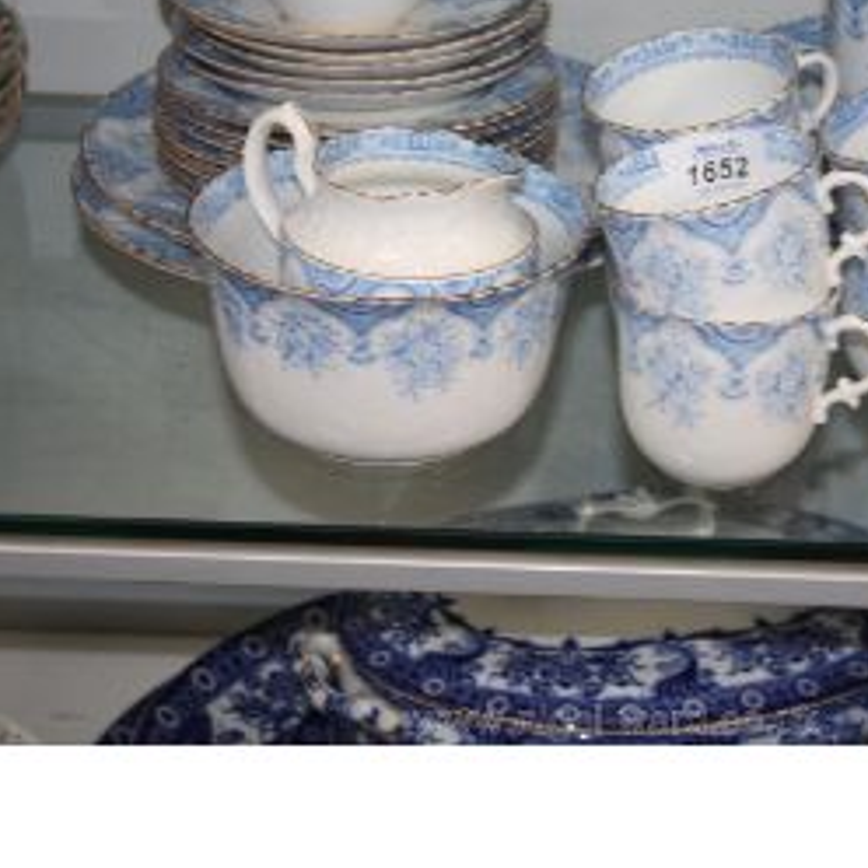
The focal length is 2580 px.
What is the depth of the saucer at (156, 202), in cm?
135.6
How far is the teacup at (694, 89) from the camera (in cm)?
128.2
